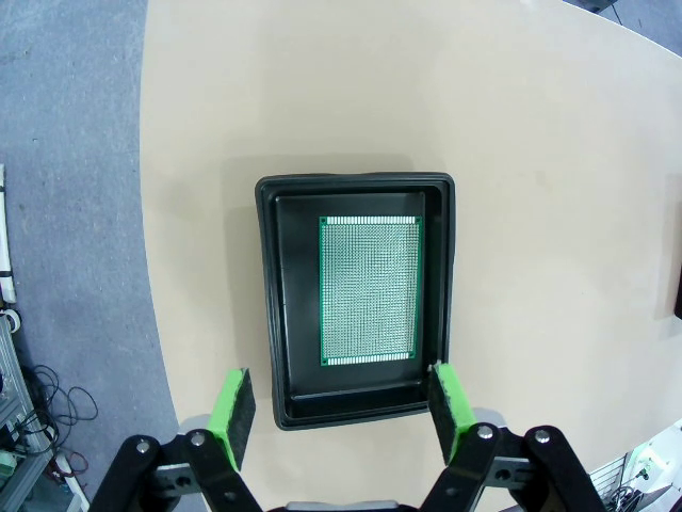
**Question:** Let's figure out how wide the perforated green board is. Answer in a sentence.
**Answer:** That'd be about 8.0 cm.

